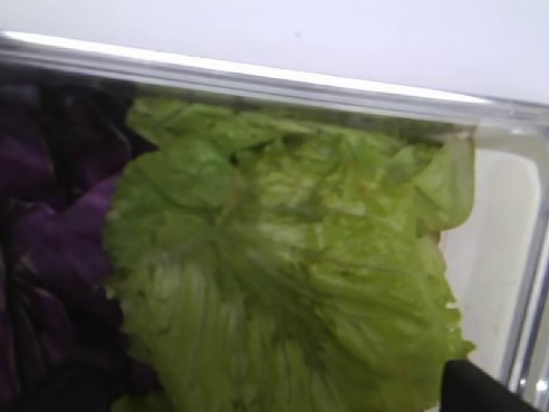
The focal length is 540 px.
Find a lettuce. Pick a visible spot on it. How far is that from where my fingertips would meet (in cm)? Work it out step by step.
Where the fingertips would meet: at (268, 401), depth ≈ 11.9 cm
Lettuce: at (280, 287), depth ≈ 14.0 cm
Forward = object depth - fingertip depth = 14.0 - 11.9 = 2.1 cm
Right of the fingertips ≈ 0.3 cm
Down from the fingertips ≈ -2.4 cm
Straight-line distance = √(forward² + right² + down²) = √(2.1² + 0.3² + (-2.4)²) = 3.2 cm
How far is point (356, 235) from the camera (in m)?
0.134
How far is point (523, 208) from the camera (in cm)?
16.7
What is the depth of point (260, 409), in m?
0.151
